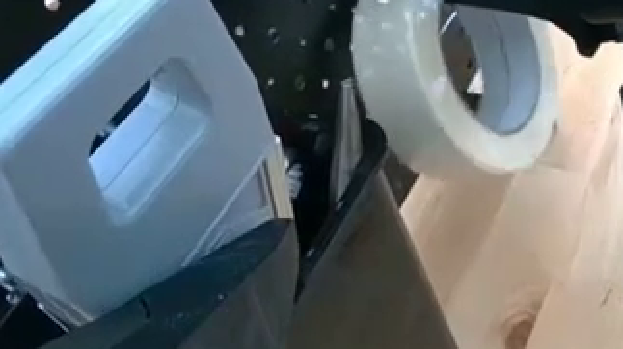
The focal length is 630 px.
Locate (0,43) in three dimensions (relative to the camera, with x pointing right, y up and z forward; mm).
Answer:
(-81, 35, 179)

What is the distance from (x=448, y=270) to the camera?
341mm

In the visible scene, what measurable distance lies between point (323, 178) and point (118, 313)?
86 mm

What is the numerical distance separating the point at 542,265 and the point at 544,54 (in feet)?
0.366

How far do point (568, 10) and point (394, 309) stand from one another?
0.423 feet

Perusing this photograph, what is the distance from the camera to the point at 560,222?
1.086ft

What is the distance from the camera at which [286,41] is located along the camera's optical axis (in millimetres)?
258

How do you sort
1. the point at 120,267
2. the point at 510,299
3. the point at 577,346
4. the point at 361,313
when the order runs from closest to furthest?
the point at 120,267 → the point at 361,313 → the point at 577,346 → the point at 510,299

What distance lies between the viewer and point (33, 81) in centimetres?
7.9

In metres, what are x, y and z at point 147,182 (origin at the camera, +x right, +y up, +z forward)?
(-0.022, -0.001, 0.091)

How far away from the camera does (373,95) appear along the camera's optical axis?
0.869ft

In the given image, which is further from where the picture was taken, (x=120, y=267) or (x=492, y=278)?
(x=492, y=278)

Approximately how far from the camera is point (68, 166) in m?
0.080

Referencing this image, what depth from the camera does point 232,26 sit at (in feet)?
0.775

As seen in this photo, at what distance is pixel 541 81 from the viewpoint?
28.5cm

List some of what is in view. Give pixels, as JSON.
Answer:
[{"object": "white slotted block", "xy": [114, 135]}]

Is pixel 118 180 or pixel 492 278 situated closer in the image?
pixel 118 180
